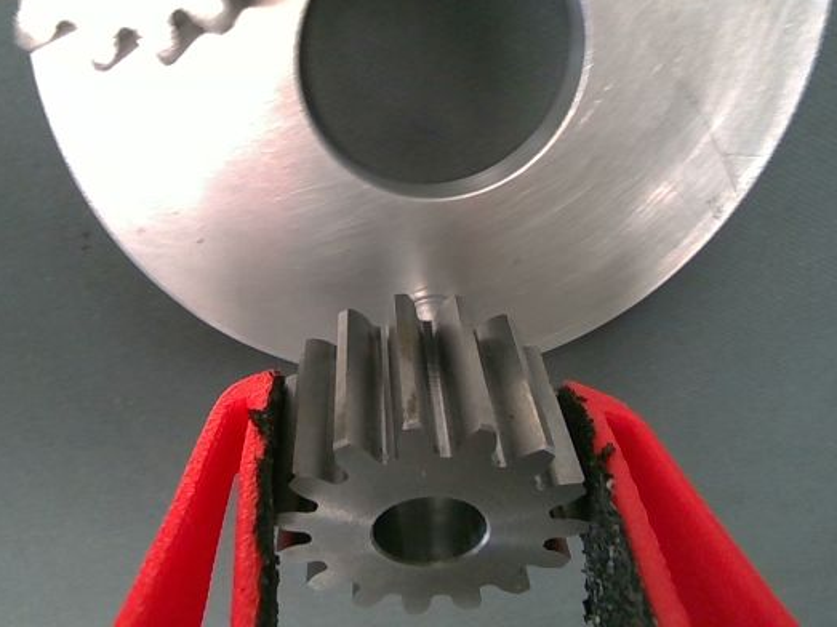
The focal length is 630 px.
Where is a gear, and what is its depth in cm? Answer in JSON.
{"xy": [434, 467], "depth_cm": 7.6}
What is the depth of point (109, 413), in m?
0.144
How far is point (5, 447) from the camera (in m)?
0.146
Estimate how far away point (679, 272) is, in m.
0.137
